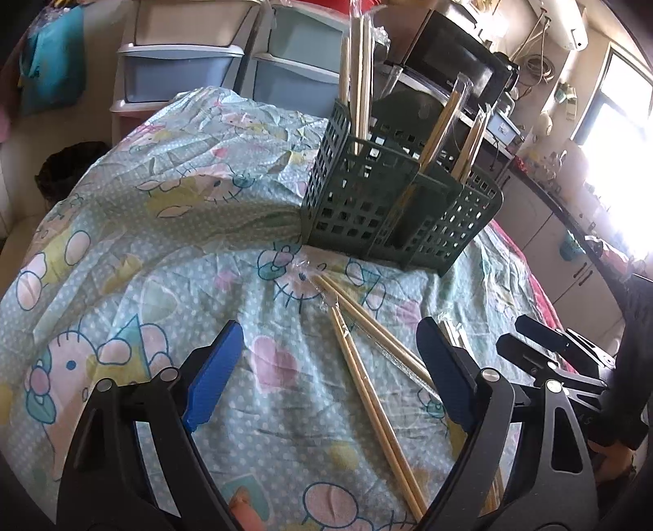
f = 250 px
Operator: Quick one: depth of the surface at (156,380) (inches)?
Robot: 2.5 in
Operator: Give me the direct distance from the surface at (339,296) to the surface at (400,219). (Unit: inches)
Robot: 3.4 in
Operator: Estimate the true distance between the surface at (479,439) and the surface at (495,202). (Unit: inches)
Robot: 9.2 in
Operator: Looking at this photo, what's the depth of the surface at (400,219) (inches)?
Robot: 8.4 in
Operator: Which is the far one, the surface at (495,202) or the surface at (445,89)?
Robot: The surface at (445,89)
